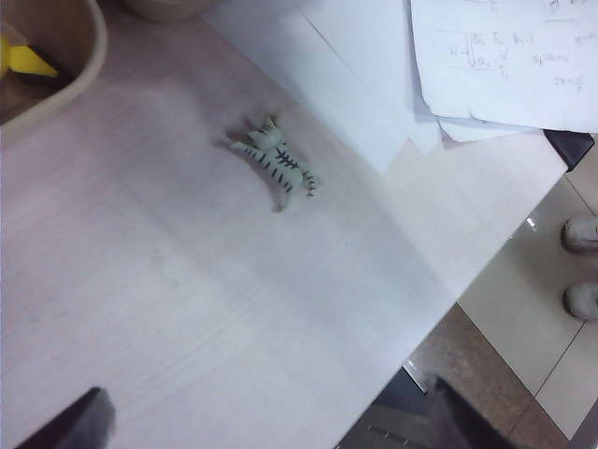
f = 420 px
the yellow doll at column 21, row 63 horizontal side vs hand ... Left.
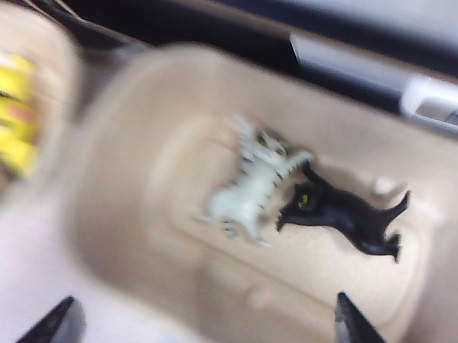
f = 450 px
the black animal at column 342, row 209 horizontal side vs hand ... Right.
